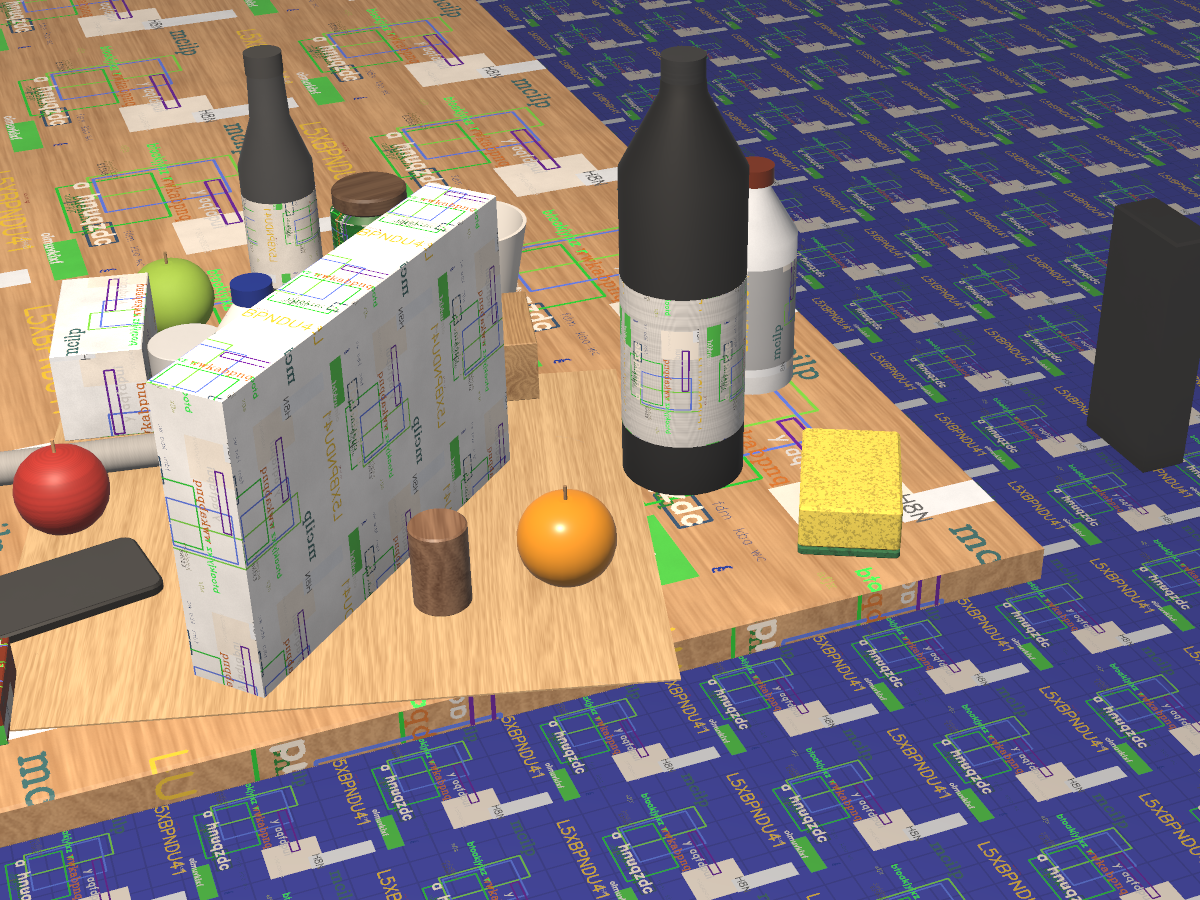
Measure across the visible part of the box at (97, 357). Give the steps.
Actual size ≈ 7.0 cm
Opposite edges: (50, 361), (147, 353)
Apparent size = sqrt((147 - 50)^2 + (361 - 353)^2) = 97 px
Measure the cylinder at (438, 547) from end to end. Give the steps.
Actual size ≈ 7.0 cm
Opposite edges: (436, 508), (443, 616)
Apparent size = sqrt((443 - 436)^2 + (616 - 508)^2) = 108 px
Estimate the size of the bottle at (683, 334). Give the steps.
Actual size ≈ 31.7 cm
Opposite edges: (683, 46), (683, 495)
Apparent size = 495 - 46 = 449 px
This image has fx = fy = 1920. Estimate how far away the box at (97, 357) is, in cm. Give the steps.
Depth = focal length * actual size / apparent size = 1920 * 7.0 / 97 = 138.6 cm
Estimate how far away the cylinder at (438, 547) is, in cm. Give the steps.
Depth = focal length * actual size / apparent size = 1920 * 7.0 / 108 = 124.4 cm
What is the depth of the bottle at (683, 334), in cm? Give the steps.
Depth = focal length * actual size / apparent size = 1920 * 31.7 / 449 = 135.6 cm
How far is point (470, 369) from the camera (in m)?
1.32
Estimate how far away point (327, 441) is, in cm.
117.4
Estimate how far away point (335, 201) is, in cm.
154.0
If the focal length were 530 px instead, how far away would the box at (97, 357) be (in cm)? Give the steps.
Depth = focal length * actual size / apparent size = 530 * 7.0 / 97 = 38.2 cm
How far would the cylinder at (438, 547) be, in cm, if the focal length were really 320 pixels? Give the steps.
Depth = focal length * actual size / apparent size = 320 * 7.0 / 108 = 20.7 cm
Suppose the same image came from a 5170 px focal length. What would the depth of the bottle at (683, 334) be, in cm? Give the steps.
Depth = focal length * actual size / apparent size = 5170 * 31.7 / 449 = 365.0 cm
